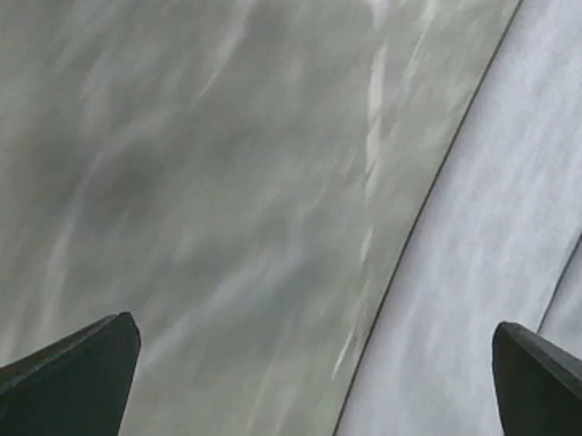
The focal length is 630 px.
Depth ordering question: the grey garment at (579, 191) in front of the spot at pixel (5, 250) relative to the camera?
A) Yes
B) No
B)

I want the one farther from the camera, the spot at pixel (549, 335) or the spot at pixel (26, 162).
A) the spot at pixel (26, 162)
B) the spot at pixel (549, 335)
B)

Kindly provide the distance between the grey garment at (579, 191) and the spot at pixel (26, 162).
A) 21.2 inches
B) 10.8 inches
B)

What's the spatial distance between the spot at pixel (121, 172) and the spot at pixel (140, 0)?
A) 2.2 inches
B) 1.2 inches
A)

Need the closer of the spot at pixel (140, 0) and the spot at pixel (419, 177) to the camera.
A) the spot at pixel (419, 177)
B) the spot at pixel (140, 0)
B)

